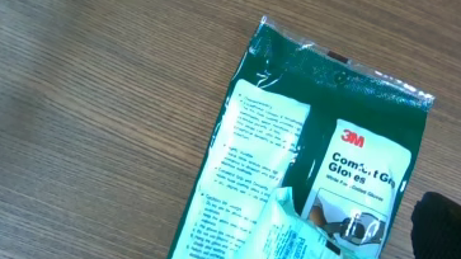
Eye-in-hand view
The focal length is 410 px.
- Lateral offset direction of the long green packet at (320,123) relative to the TCP: left or right?
- Right.
- how far is the long green packet at (320,123) in front of gripper along the direction its pointing
(Unit: cm)
- 16 cm.
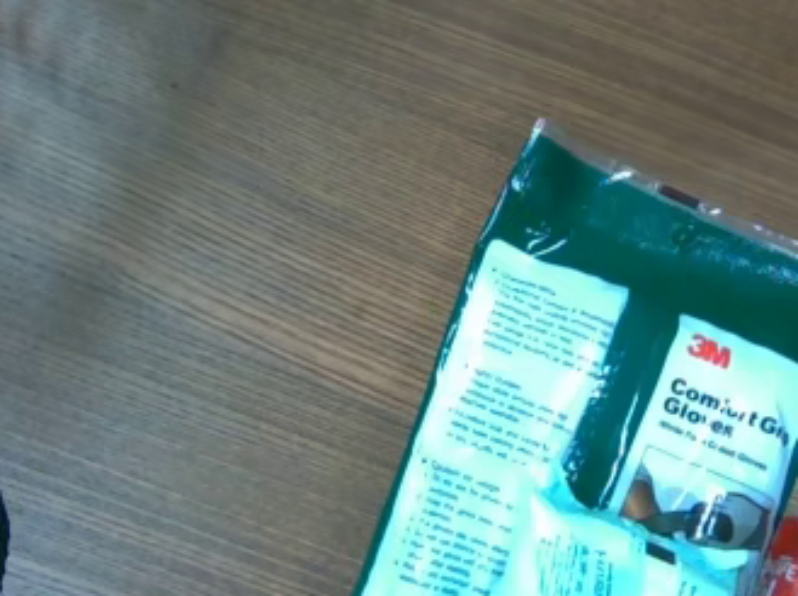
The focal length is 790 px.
- Lateral offset direction of the package at (648,323) relative to the TCP: left or right?
- Right.
- how far is the package at (648,323) in front of gripper along the direction its pointing
(Unit: cm)
- 16 cm.
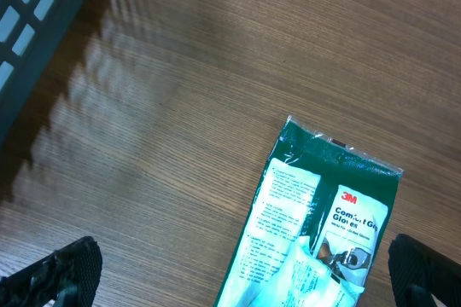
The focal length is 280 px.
- Lateral offset direction of the long green packet at (323,199) relative to the TCP: left or right?
- Right.
- how far is the long green packet at (323,199) in front of gripper along the direction its pointing
(Unit: cm)
- 15 cm.
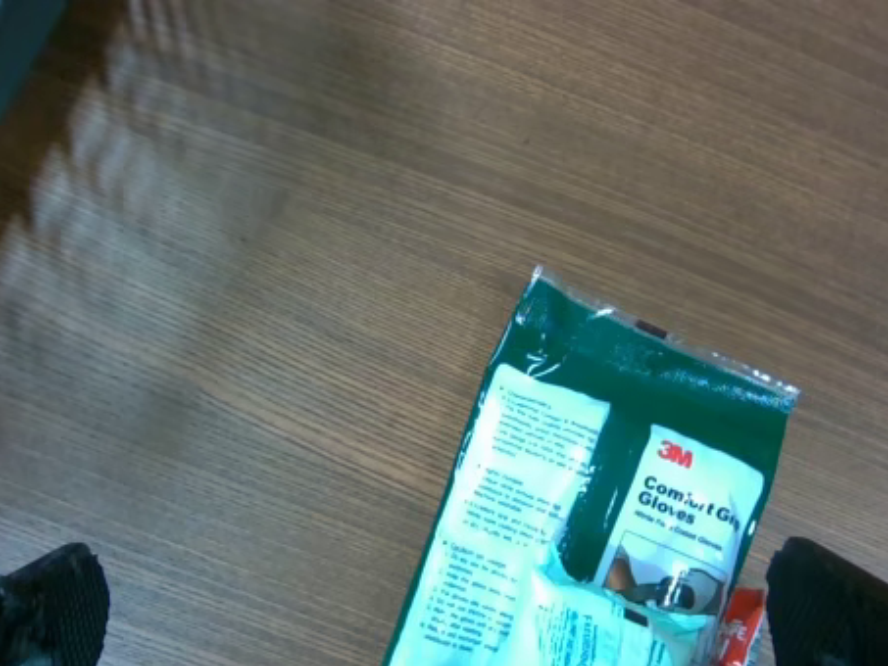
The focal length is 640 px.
- Lateral offset direction of the package at (626,431) relative to the TCP: left or right?
- Right.
- how far is the package at (626,431) in front of gripper along the direction its pointing
(Unit: cm)
- 16 cm.
